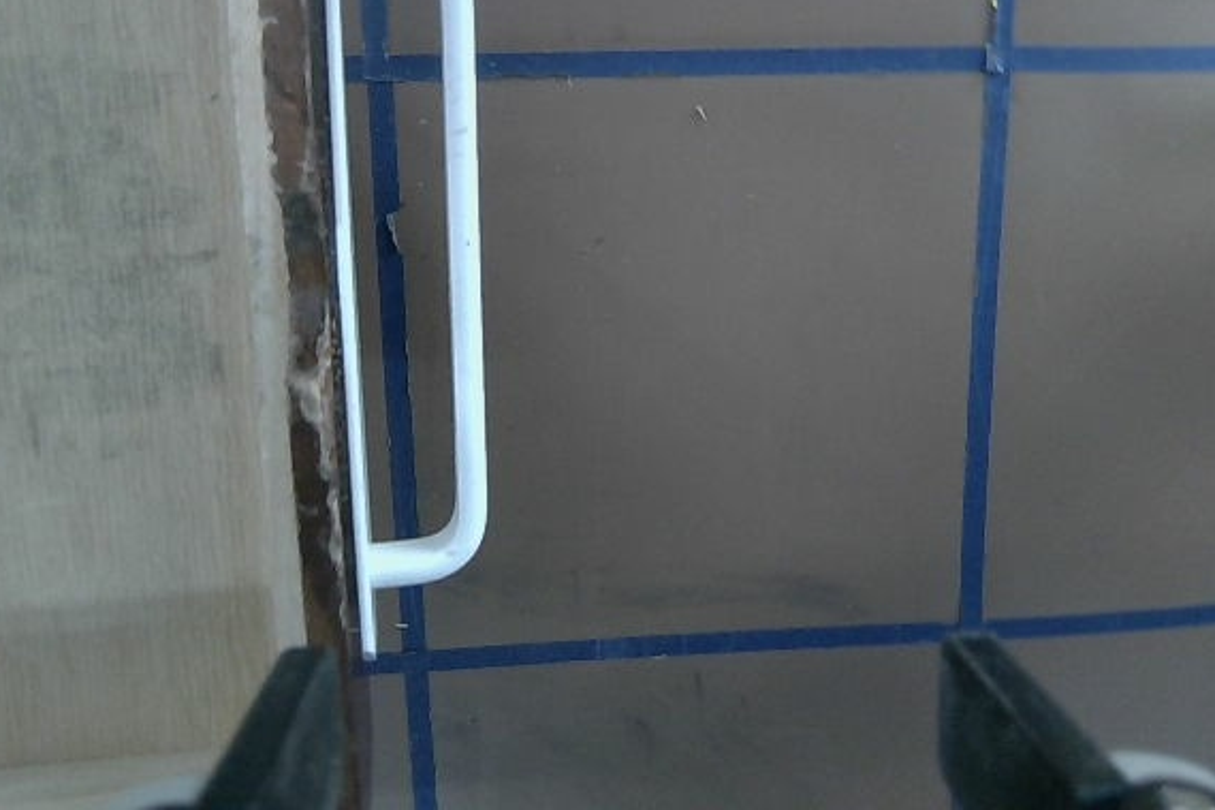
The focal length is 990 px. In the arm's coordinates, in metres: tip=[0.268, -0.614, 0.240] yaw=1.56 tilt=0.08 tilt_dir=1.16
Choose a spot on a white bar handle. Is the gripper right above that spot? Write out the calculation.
White bar handle: pixel (393, 563)
Going straight down, the gripper lands at: (548, 368)
Error right in the picture ≈ -0.048 m
Error up in the picture ≈ -0.021 m
Picture right, in the arm's axes = (cos(yaw), sin(yaw)) = (cos(1.56), sin(1.56)) = (0.011, 1.000)
Picture up, in the arm's axes = (-sin(yaw), cos(yaw)) = (-1.000, 0.011)
Move = error right × picture right + error up × picture up = -0.048 × (0.011, 1.000) + (-0.021) × (-1.000, 0.011) = (0.020, -0.048) m
Goal = tip + move = (0.268, -0.614) + (0.020, -0.048) = (0.288, -0.662) m
Length of the move = √(0.020² + (-0.048)²) = 0.052 m
Lined up (within 0.02 m)? 0.052 ≥ 0.02, so no
